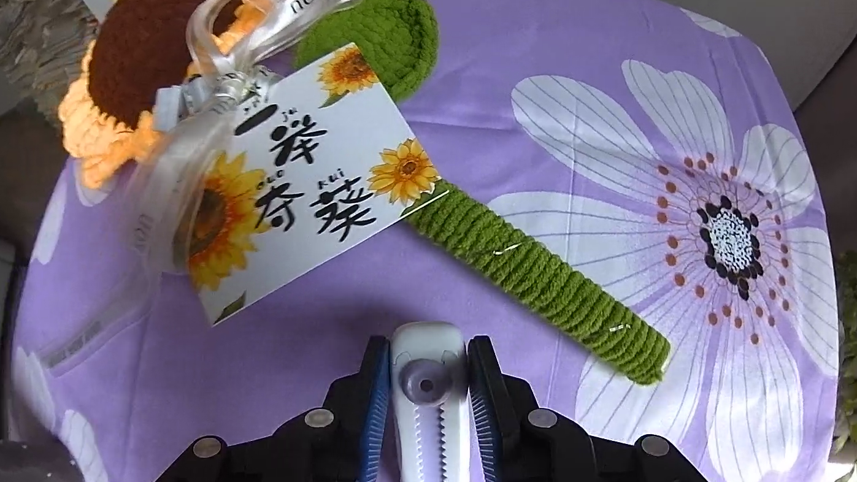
**Which is safer from a crop that removes the bottom part of the photo, the crochet sunflower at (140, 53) or the paper tag at (324, 163)?**
the crochet sunflower

**If a printer prints this photo starting from its top edge, which of the white plastic slide eraser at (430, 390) or the paper tag at (324, 163) gets printed first?**
the paper tag

**Looking from the bottom of the picture upward, is the white plastic slide eraser seen later than the crochet sunflower?**
no

**Filling the blank in 'the white plastic slide eraser is to the ___ of the crochet sunflower', which word makes it true, right or left?**
right

**If this photo were flipped horizontally, left to right, would the crochet sunflower be on the left or right side of the white plastic slide eraser?**
right

